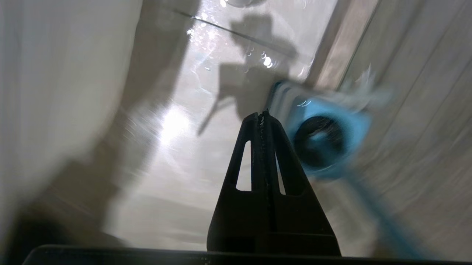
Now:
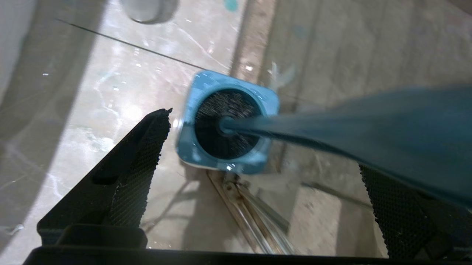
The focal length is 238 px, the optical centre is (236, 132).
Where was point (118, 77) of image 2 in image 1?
[212, 61]
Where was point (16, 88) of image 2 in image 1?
[133, 70]
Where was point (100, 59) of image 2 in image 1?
[198, 43]
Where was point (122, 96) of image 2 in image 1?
[215, 79]
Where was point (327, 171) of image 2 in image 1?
[389, 154]
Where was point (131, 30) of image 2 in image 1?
[225, 14]
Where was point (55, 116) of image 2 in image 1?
[163, 94]
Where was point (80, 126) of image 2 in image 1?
[182, 103]
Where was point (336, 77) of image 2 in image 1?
[429, 65]
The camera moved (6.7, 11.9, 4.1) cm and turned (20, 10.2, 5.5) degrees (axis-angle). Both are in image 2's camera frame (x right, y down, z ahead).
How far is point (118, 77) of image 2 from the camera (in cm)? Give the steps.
Match in image 1: (212, 61)
Lens distortion: small
With the camera's turn undone = (212, 61) rotated by (-20, -10.2, -5.5) degrees = (167, 150)
Disparity in y = 150 − 77 = 73 px
Pixels from centre = 150 − 132 = 18 px
Depth = (focal length × move down − pixels from centre × move ahead) ÷ disparity = (238 × 11.9 − 18 × 4.1) ÷ 73 = (2832.2 − 73.8) ÷ 73 = 2758.4 ÷ 73 = 37.8 cm
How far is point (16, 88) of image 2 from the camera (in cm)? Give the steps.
Match in image 1: (133, 70)
Lens distortion: small
With the camera's turn undone = (133, 70) rotated by (-20, -10.2, -5.5) degrees = (79, 166)
Disparity in y = 166 − 88 = 78 px
Pixels from centre = 166 − 132 = 34 px
Depth = (focal length × move down − pixels from centre × move ahead) ÷ disparity = (238 × 11.9 − 34 × 4.1) ÷ 78 = (2832.2 − 139.4) ÷ 78 = 2692.8 ÷ 78 = 34.5 cm
